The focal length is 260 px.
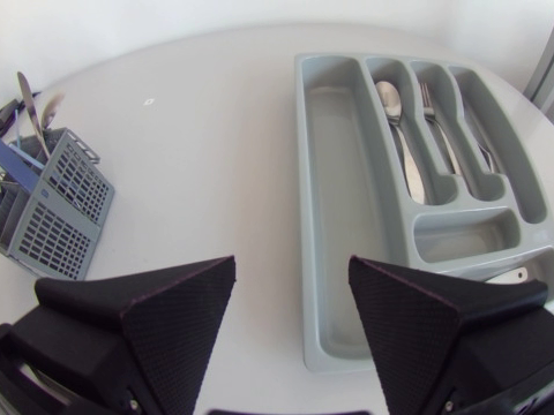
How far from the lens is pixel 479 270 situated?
17.4 centimetres

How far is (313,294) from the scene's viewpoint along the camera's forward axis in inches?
7.16

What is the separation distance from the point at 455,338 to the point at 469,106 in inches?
15.96

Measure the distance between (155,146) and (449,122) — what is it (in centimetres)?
40.6

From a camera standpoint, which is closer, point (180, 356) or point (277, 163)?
point (180, 356)

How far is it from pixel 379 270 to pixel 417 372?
0.04 metres

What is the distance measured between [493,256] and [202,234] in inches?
10.97

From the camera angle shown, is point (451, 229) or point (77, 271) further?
point (77, 271)

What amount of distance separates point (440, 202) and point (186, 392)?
25.8 centimetres

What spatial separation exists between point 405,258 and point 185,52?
0.57m

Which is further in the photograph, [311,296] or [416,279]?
[311,296]

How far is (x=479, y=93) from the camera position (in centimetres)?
27.2

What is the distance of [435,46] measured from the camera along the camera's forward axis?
412mm

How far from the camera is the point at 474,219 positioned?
0.20 meters

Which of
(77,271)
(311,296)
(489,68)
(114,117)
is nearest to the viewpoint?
(311,296)

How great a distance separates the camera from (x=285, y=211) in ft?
0.86

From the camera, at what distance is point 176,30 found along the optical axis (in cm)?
51.8

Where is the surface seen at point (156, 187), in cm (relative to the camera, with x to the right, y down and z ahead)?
(-14.9, -2.3, 29.9)

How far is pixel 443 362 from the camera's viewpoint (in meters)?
0.04

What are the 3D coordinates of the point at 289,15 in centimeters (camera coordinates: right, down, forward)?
(2.0, -43.8, 48.3)

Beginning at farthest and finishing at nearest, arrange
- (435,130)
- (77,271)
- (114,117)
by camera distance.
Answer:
(114,117), (435,130), (77,271)

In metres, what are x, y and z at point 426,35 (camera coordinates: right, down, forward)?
(0.362, -0.423, 0.464)

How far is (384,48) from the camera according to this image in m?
0.41
